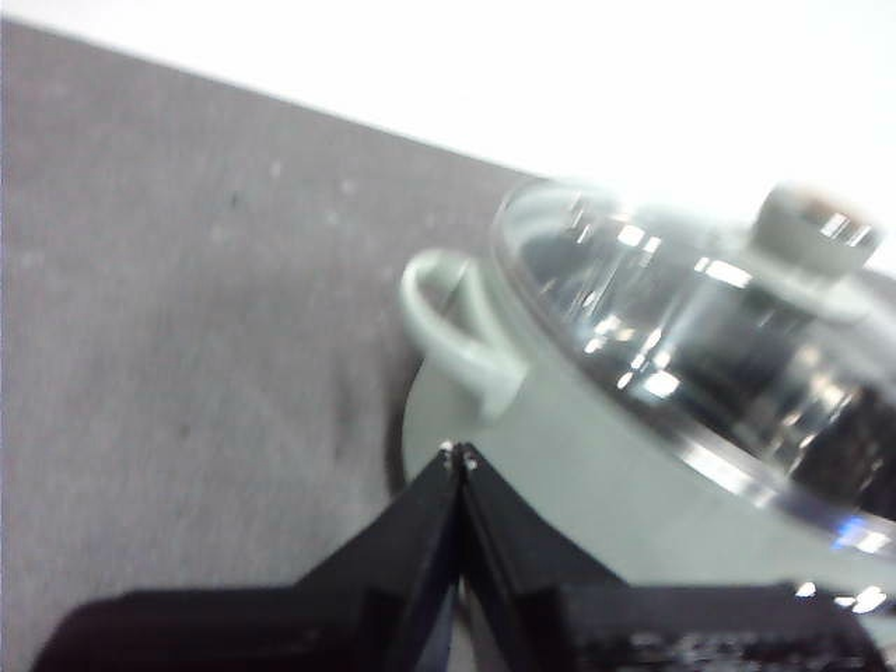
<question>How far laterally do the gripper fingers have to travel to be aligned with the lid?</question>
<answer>Right 6.1 inches</answer>
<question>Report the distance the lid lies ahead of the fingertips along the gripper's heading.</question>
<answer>7.2 inches</answer>
